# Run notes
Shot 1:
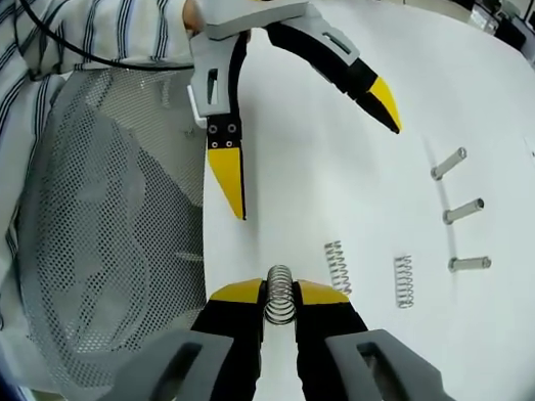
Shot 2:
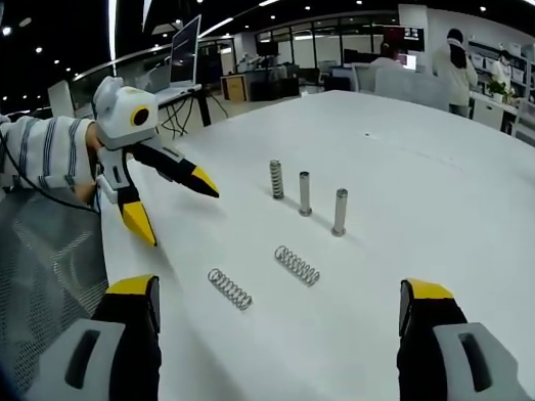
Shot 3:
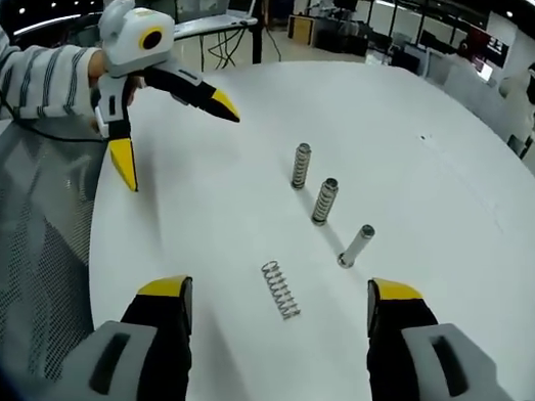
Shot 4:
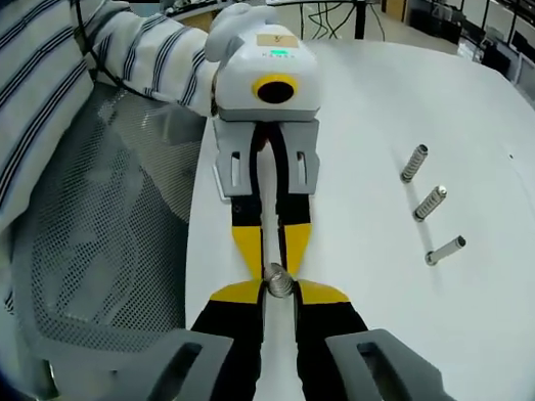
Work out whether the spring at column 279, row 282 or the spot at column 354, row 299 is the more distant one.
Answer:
spot at column 354, row 299
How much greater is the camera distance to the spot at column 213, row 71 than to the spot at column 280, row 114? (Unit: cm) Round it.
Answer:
5
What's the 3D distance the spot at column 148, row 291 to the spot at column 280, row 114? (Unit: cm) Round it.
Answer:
23
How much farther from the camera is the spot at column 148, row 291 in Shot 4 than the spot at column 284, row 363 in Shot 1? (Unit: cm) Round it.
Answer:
3
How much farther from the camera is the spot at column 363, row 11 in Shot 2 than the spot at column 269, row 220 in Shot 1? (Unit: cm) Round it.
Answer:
307
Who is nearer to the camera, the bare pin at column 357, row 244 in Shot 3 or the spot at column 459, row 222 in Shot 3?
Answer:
bare pin at column 357, row 244 in Shot 3
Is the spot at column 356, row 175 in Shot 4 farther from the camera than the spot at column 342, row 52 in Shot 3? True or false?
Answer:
False
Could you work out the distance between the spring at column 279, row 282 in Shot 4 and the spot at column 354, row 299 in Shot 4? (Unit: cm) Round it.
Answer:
11
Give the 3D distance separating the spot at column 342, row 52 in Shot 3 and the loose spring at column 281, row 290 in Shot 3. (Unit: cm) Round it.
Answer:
493
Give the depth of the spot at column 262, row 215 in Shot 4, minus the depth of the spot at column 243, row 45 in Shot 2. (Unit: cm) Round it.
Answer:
-458
